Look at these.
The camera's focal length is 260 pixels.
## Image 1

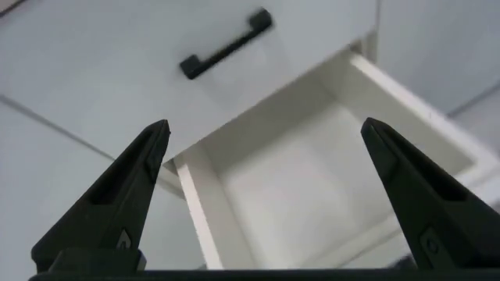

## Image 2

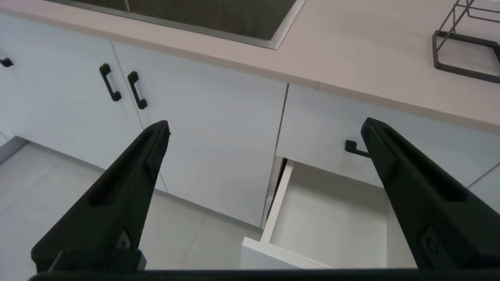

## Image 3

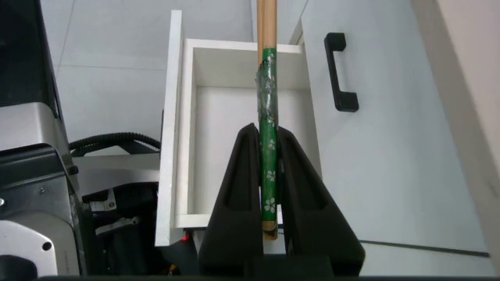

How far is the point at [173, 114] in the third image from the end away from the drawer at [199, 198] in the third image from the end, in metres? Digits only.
0.12
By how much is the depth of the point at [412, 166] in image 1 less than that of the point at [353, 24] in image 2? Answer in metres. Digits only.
0.49
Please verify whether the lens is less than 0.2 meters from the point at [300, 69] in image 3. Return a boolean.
False
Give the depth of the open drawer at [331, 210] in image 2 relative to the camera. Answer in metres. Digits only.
0.69
